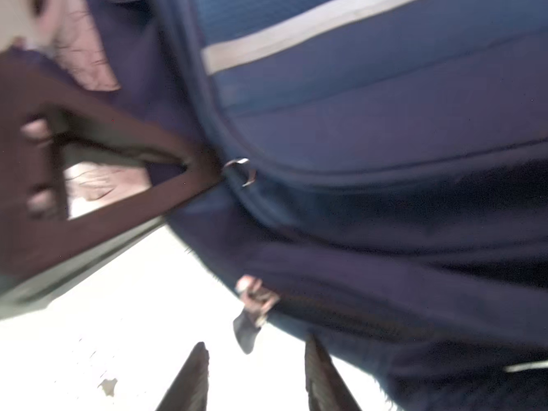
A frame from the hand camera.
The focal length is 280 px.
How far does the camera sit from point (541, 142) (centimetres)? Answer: Depth: 8.0 cm.
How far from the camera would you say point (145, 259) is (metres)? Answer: Approximately 0.177 m.
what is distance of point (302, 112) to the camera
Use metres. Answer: Roughly 0.099 m from the viewpoint.
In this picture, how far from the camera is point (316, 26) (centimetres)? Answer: Estimated at 9.5 cm.
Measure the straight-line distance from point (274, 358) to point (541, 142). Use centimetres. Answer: It comes to 15.3 cm.
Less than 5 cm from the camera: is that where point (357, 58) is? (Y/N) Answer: N.
